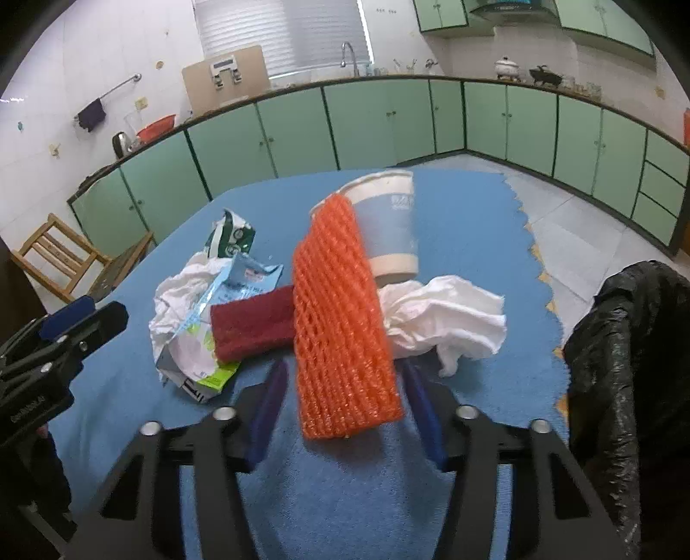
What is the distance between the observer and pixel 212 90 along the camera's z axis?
1178mm

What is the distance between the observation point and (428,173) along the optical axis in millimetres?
373

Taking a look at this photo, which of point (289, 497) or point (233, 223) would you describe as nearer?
point (289, 497)

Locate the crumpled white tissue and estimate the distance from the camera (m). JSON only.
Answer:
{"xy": [444, 319], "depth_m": 0.128}

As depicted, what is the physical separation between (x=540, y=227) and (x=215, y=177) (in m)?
1.89

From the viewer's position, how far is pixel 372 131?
1.66 meters

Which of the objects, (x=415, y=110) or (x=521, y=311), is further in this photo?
(x=415, y=110)

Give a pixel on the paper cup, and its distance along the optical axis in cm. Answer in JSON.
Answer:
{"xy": [388, 228], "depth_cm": 16.6}

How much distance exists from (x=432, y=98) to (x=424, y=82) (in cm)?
16.5

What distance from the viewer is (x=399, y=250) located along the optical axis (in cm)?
16.4

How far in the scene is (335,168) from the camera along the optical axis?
1.72m

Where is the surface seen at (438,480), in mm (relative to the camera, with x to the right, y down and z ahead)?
(46, 91, 100)

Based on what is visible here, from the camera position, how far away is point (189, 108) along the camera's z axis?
4.356ft

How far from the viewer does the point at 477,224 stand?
0.807 ft

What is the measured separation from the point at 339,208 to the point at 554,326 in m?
0.17

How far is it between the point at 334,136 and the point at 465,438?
1.87 metres

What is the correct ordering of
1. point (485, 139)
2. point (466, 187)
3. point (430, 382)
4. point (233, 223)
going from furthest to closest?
1. point (485, 139)
2. point (466, 187)
3. point (233, 223)
4. point (430, 382)

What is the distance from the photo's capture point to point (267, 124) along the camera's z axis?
133.3cm

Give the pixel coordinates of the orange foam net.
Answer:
[341, 328]

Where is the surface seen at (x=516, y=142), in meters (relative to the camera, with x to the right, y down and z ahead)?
(1.434, -1.259, 1.600)

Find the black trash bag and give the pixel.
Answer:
(625, 345)
